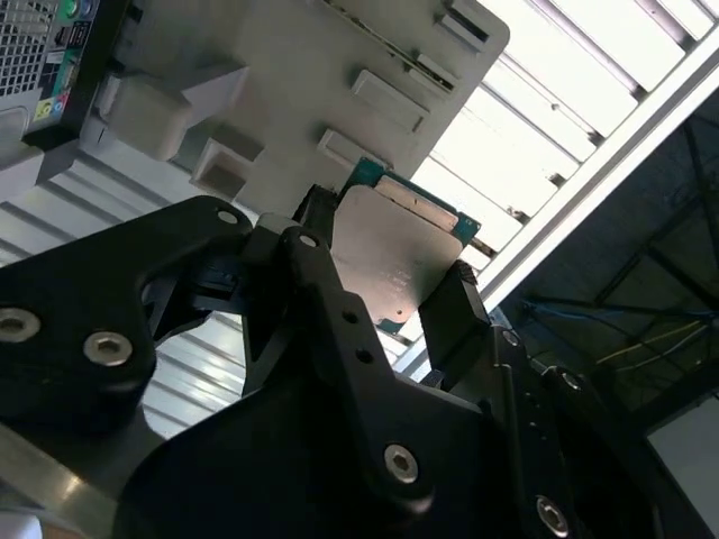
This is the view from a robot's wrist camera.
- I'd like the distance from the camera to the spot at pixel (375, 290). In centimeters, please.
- about 15.4cm
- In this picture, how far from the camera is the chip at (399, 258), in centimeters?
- about 14.8cm
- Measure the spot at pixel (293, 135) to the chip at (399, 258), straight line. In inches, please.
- about 8.5in
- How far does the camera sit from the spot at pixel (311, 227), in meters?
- about 0.125m
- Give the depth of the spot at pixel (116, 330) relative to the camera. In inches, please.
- about 2.6in
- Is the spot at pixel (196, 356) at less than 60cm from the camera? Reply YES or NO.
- YES
